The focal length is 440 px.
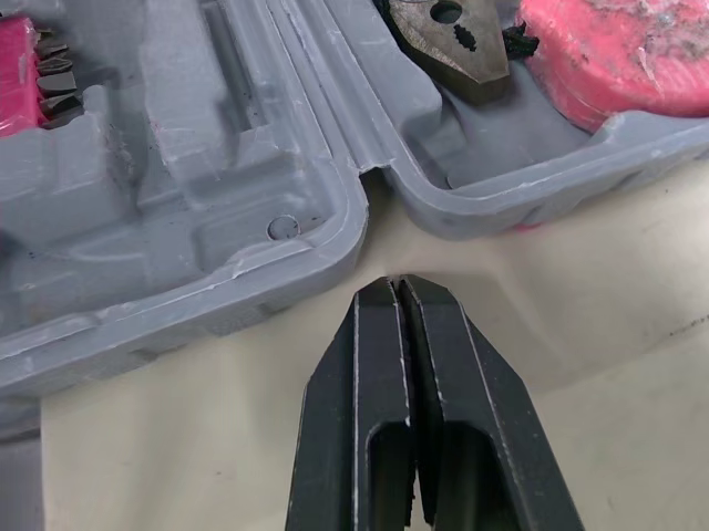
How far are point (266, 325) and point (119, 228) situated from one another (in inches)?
1.65

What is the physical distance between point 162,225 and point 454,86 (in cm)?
8.1

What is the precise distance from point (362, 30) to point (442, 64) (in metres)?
0.023

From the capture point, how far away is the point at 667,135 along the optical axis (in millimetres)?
91

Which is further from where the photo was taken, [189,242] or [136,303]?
[189,242]

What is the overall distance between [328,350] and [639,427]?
0.224ft

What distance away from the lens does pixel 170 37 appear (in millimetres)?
117

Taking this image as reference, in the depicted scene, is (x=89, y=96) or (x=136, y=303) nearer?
(x=136, y=303)

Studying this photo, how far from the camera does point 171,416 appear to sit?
9.6 cm

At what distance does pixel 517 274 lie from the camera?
103 millimetres

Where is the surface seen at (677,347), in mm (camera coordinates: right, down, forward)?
(71, 18, 95)

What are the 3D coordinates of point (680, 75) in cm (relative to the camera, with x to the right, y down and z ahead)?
(7.2, -4.2, 9.5)

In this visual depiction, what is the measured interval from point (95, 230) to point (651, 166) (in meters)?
0.126

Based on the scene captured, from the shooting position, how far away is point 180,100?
4.23 inches

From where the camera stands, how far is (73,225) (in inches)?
3.96

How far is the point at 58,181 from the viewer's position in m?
0.096

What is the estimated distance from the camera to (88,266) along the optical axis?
0.100m

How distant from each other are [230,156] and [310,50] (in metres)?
0.035

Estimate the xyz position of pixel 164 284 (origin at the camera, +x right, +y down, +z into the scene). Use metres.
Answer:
(-0.043, 0.004, 0.098)

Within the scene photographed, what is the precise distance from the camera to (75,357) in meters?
0.078

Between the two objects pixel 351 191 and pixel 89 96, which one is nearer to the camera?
pixel 351 191
